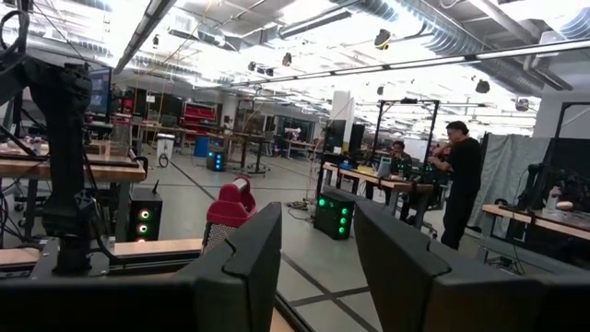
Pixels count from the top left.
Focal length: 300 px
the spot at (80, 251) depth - 1.9 feet
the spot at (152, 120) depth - 18.2 feet
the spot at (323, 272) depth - 8.7 feet
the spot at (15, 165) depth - 4.8 feet
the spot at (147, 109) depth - 17.8 feet
